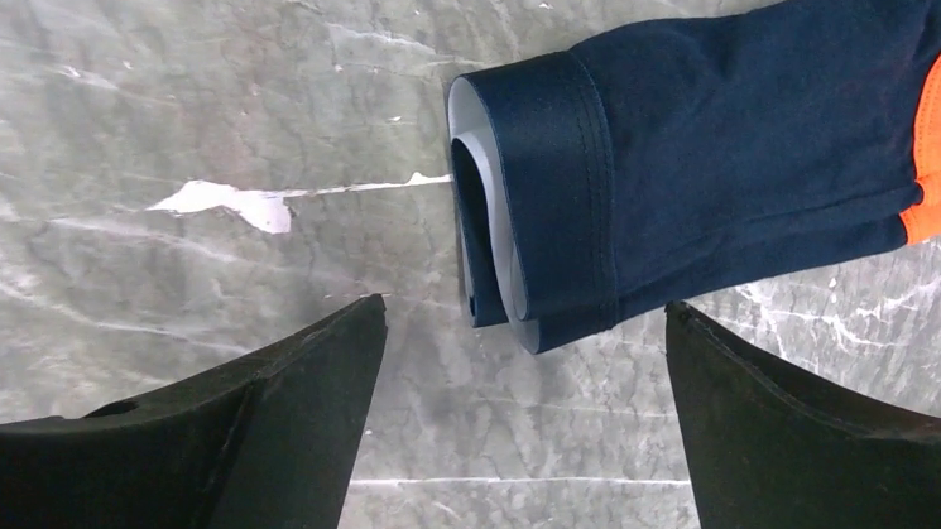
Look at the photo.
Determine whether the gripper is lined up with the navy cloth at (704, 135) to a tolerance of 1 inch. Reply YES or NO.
NO

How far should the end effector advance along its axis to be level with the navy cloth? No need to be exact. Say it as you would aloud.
Two inches

